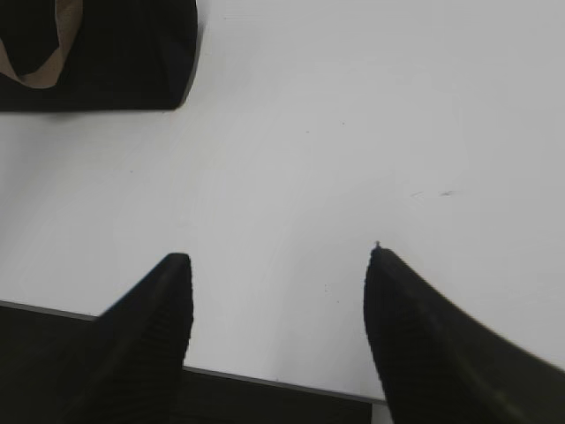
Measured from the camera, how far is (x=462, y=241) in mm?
343

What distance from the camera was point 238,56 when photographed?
47.3 centimetres

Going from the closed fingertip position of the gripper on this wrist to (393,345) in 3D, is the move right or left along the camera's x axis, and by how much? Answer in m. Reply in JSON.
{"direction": "right", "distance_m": 0.026}

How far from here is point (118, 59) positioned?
1.339 feet

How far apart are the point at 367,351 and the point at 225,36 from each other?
0.366 meters

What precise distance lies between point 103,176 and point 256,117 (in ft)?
0.501

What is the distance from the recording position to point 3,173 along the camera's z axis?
40.7 centimetres

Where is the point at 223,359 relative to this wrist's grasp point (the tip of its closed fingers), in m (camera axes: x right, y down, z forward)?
(-0.041, 0.089, 0.184)

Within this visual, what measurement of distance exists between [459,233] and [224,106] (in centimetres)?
25.0

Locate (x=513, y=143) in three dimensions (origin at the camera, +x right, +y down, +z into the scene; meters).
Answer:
(0.204, -0.047, 0.390)

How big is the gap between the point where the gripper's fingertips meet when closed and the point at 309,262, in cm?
22.2

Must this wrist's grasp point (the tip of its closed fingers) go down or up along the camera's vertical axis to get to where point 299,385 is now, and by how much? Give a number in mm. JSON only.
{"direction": "down", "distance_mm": 102}

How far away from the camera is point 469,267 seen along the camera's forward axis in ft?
1.087

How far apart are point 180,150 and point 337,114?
0.155 metres

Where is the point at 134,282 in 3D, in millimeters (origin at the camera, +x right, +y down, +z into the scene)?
(-117, 67, 339)

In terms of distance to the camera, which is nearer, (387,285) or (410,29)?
(387,285)

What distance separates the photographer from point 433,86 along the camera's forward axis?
433 millimetres

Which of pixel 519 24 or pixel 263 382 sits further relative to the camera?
pixel 519 24

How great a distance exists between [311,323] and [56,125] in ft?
1.049

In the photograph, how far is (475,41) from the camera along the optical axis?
1.519 feet

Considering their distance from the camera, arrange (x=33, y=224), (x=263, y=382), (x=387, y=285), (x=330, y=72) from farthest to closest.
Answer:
(x=330, y=72), (x=33, y=224), (x=263, y=382), (x=387, y=285)

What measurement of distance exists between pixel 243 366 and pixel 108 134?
0.856 feet

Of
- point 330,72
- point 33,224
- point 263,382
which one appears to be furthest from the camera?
point 330,72

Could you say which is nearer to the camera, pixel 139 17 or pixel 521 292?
pixel 521 292

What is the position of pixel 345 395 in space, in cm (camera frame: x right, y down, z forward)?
(4.0, 13.1, 28.6)

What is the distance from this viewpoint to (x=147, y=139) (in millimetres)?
421

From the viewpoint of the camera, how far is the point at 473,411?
60 millimetres
